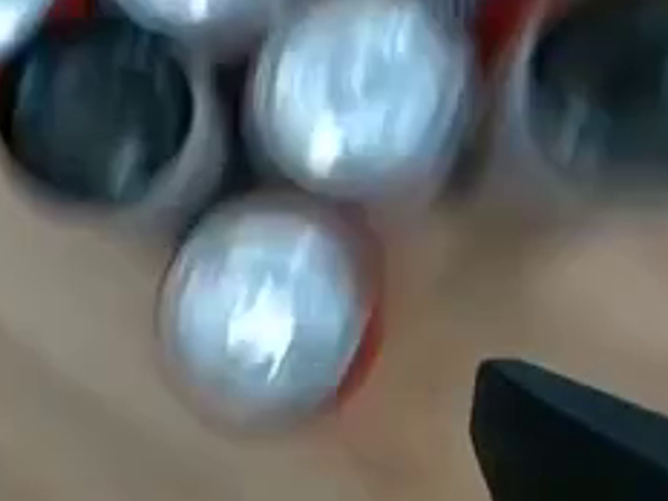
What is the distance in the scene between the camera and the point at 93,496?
374 mm

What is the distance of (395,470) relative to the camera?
1.227ft

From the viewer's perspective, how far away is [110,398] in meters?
0.38

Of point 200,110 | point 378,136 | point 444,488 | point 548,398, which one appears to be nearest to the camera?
point 548,398

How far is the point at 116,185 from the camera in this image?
234 mm

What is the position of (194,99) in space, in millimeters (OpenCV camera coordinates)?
(-35, -38, 236)

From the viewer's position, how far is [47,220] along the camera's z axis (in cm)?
38.8

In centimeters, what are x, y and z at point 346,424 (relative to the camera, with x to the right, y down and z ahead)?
(0.4, 6.8, 37.6)

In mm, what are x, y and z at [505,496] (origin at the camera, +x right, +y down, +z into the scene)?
(19, 29, 118)

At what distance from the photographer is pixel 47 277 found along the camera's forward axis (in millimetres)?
385

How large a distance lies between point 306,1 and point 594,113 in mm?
88

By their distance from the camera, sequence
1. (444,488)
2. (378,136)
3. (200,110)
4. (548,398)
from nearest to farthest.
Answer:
1. (548,398)
2. (200,110)
3. (378,136)
4. (444,488)

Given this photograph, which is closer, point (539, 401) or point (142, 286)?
point (539, 401)

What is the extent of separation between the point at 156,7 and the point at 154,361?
0.16 meters

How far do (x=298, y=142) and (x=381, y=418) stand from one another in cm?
14.8

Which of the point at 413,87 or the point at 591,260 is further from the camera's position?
the point at 591,260

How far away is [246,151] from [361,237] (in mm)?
41

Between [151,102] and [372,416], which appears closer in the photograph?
[151,102]

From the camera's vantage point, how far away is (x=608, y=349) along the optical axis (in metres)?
0.38

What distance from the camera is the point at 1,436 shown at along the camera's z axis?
377mm

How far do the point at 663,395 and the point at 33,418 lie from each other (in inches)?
9.53

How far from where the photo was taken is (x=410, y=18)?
27.1 cm

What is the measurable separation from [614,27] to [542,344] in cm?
16.7
